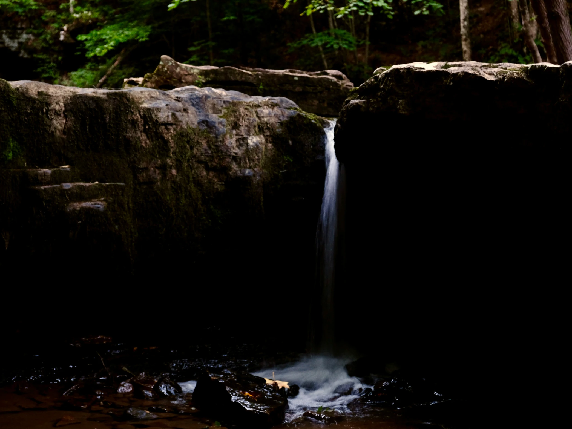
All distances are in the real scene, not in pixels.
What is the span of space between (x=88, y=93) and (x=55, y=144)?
26.7 inches

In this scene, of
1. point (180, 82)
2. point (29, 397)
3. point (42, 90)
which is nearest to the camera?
point (29, 397)

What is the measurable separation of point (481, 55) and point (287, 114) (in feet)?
29.2

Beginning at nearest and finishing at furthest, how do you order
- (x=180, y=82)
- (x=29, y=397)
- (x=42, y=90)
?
1. (x=29, y=397)
2. (x=42, y=90)
3. (x=180, y=82)

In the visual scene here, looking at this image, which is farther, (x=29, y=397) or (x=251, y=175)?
(x=251, y=175)

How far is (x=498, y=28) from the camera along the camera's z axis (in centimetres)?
1285

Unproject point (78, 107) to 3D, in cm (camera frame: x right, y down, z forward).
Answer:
(-225, -117, 521)

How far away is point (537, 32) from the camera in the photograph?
38.8ft

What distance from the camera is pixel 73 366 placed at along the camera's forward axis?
512cm

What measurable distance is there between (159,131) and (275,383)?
302cm

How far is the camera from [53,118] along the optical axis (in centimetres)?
513

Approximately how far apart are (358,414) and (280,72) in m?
5.85

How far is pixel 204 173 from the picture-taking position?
5544 mm

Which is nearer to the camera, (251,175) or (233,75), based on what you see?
(251,175)

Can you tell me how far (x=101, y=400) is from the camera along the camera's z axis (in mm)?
4205

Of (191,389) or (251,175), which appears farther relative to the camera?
(251,175)

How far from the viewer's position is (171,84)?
25.0 feet

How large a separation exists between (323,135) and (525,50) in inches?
288

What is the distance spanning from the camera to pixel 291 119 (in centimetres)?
587

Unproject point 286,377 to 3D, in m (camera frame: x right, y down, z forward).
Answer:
(0.00, 1.74, 5.08)

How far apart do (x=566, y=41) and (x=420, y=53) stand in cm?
801

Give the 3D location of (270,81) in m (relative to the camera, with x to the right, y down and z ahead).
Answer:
(-0.27, -2.25, 8.04)

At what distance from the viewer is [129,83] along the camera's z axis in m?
8.20
